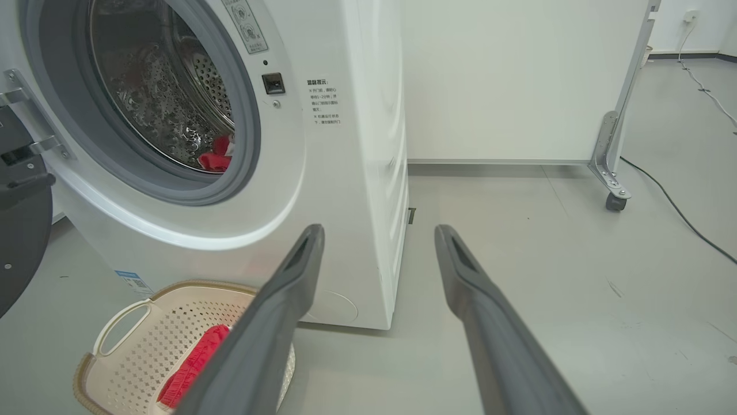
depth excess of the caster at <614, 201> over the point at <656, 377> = 30.8 cm
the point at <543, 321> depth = 53.2 cm
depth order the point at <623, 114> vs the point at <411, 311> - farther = the point at <623, 114>
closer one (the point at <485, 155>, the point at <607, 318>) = the point at <607, 318>
